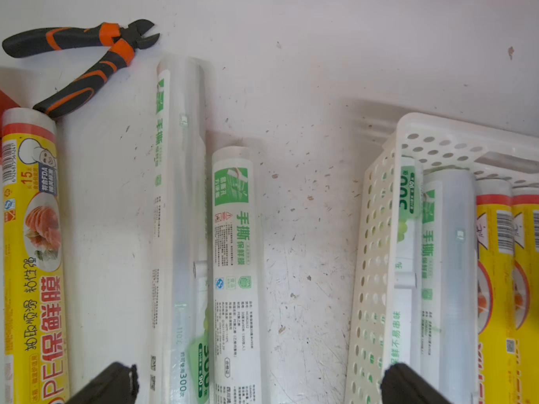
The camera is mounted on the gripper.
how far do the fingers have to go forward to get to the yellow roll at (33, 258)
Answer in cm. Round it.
Something like 12 centimeters.
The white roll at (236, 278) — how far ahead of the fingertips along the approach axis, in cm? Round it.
11 centimeters from the fingertips.
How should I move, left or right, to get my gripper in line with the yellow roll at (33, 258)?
Left, I think.
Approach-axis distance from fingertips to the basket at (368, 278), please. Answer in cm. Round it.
13 centimeters.
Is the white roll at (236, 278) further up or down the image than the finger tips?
The white roll at (236, 278) is further up in the image.
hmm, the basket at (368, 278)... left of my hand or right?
Looks like right.
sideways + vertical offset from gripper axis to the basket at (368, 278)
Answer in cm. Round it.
It's 10 centimeters right and 6 centimeters down in the gripper's frame.
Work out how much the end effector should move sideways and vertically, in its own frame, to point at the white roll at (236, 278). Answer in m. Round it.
You'd move 0.02 meters left and 0.05 meters down.
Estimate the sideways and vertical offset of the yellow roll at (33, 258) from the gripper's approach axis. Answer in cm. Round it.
It's 19 centimeters left and 3 centimeters down.
